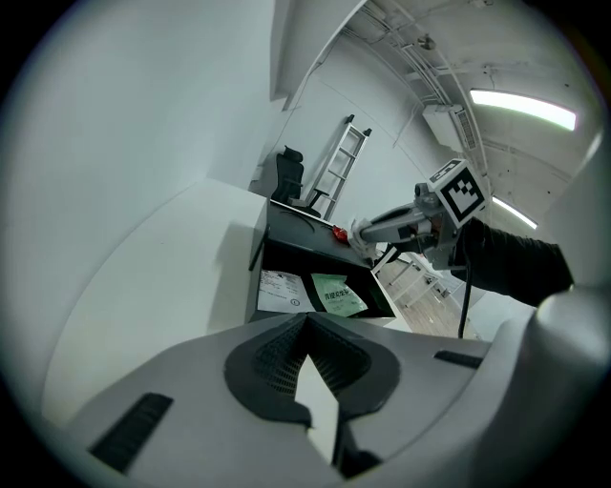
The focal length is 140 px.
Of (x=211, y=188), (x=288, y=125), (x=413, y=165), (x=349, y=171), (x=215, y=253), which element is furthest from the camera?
(x=413, y=165)

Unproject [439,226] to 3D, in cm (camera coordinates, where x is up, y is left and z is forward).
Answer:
(2.2, -18.0, 15.2)

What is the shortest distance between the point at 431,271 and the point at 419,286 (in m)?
2.253

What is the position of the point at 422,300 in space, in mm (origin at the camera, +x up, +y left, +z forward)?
(-1272, -2537, 2517)

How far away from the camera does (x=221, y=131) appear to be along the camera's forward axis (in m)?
0.376

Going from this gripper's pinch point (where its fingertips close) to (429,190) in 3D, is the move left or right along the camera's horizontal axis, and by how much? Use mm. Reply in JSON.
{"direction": "right", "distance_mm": 183}

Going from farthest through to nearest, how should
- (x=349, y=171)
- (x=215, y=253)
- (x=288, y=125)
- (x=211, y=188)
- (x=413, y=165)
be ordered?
(x=413, y=165), (x=349, y=171), (x=288, y=125), (x=211, y=188), (x=215, y=253)

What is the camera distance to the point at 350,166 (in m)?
2.002

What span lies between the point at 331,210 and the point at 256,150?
1406 mm

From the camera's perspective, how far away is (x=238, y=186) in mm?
1380

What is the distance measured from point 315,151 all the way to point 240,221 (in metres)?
2.094

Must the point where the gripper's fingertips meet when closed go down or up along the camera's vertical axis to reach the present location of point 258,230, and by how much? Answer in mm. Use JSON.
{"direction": "up", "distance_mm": 77}

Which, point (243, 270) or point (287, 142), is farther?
point (287, 142)

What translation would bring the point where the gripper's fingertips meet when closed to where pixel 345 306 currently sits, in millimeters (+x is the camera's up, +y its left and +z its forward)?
(-62, -62, 134)

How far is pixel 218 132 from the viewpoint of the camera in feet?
1.175

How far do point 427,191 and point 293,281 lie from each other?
26.0 centimetres

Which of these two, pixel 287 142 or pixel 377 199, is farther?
pixel 377 199

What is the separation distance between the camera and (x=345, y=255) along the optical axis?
10.83 inches

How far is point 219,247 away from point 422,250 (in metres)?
0.346

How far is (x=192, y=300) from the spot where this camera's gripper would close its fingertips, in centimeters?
15.2

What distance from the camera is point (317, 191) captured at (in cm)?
192.7

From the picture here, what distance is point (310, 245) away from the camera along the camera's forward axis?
0.792 feet

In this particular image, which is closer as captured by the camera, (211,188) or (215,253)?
(215,253)

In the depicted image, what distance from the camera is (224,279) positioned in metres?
0.192

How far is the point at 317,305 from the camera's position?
0.229 m

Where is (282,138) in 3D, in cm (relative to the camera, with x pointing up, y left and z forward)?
(144.2, 33.3, 171.9)

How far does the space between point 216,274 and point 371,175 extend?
2788 millimetres
